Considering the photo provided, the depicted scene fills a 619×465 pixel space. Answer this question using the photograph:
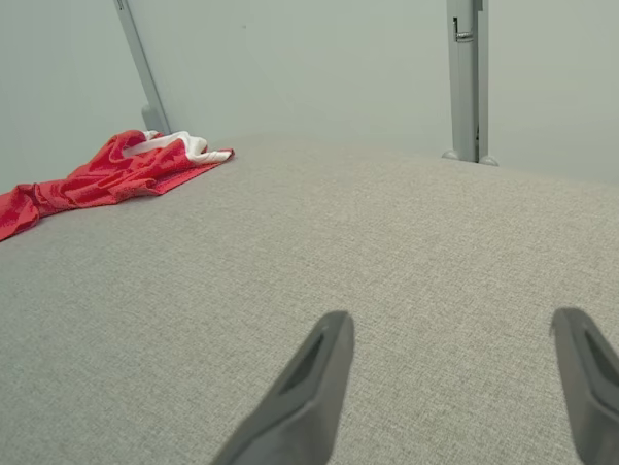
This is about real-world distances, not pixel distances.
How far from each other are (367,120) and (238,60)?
34.6 centimetres

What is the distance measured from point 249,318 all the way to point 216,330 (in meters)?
0.020

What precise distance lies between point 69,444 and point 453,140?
0.719 meters

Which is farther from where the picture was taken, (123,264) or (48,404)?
(123,264)

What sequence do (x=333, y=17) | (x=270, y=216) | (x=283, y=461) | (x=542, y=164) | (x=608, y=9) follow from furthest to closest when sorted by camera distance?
(x=333, y=17), (x=542, y=164), (x=608, y=9), (x=270, y=216), (x=283, y=461)

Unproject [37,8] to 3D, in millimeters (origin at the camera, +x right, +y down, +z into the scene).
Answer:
(-566, -472, 1277)

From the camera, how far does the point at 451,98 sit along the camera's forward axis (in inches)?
32.20

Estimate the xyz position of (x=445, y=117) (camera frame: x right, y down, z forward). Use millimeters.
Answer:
(223, -193, 842)

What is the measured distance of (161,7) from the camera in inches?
50.01

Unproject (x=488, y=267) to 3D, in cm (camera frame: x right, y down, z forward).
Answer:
(11.1, 2.1, 30.6)

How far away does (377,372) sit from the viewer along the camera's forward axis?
253 mm

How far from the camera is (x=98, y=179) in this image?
57.9 centimetres

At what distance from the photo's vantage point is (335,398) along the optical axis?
0.088 meters

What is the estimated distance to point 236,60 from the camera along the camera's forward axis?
45.86 inches

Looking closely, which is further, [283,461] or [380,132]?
[380,132]

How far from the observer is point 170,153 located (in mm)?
582

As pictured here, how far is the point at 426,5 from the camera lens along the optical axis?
0.783 metres

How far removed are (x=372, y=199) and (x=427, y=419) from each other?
0.776ft

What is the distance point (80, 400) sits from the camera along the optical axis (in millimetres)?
313

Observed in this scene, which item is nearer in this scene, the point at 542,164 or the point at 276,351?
the point at 276,351

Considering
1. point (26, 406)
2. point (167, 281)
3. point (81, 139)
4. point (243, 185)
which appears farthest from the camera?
point (81, 139)

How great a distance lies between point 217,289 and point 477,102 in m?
0.596

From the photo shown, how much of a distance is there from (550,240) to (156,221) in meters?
0.328
